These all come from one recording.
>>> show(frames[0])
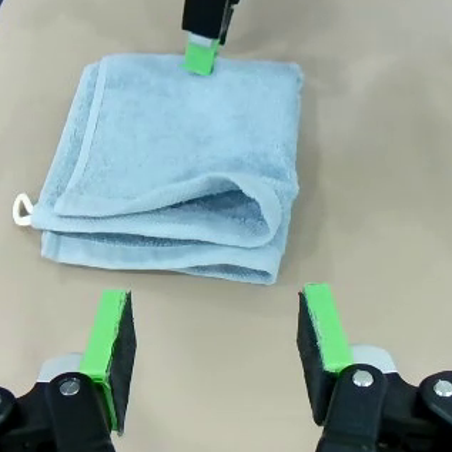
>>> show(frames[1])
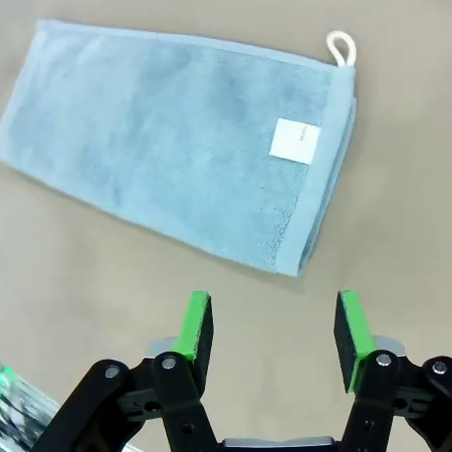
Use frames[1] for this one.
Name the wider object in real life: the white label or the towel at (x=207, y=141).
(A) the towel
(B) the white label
A

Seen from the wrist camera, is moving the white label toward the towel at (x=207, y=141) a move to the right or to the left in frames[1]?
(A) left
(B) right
A

